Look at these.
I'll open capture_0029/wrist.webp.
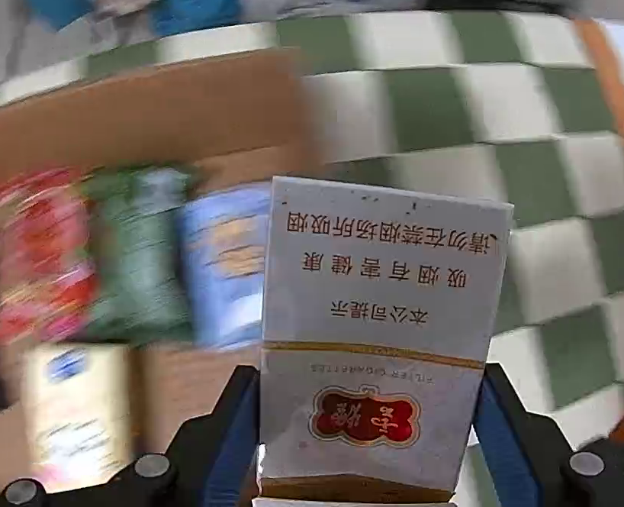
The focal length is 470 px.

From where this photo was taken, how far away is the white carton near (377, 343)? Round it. 4 inches
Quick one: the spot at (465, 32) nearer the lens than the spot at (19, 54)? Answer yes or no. yes
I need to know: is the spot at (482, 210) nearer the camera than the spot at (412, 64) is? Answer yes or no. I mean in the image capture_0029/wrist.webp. yes
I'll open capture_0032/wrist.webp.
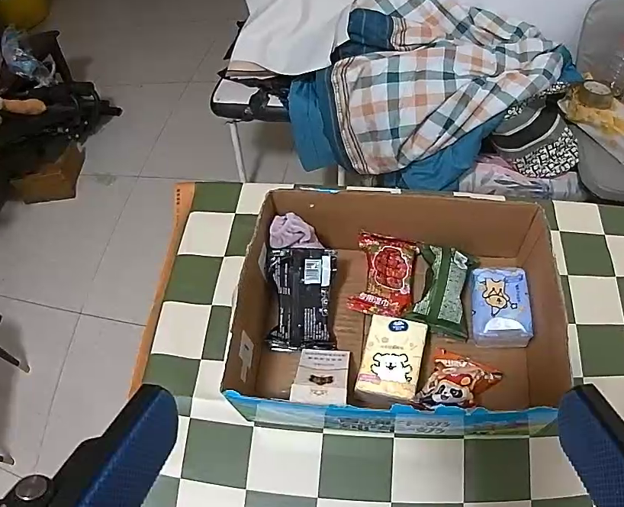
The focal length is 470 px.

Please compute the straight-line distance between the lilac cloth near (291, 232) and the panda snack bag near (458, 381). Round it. 10 inches
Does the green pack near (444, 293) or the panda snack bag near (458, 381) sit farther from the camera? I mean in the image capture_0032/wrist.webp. the green pack
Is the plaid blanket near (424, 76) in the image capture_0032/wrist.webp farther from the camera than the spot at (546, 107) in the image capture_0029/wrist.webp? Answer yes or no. yes
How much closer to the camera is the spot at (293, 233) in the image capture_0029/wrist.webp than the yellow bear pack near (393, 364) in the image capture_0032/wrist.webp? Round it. 15 inches
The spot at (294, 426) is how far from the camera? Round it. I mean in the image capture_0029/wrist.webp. 4 inches
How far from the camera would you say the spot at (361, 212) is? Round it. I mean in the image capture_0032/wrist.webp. 22 inches
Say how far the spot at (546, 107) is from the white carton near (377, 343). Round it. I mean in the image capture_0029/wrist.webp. 14 inches
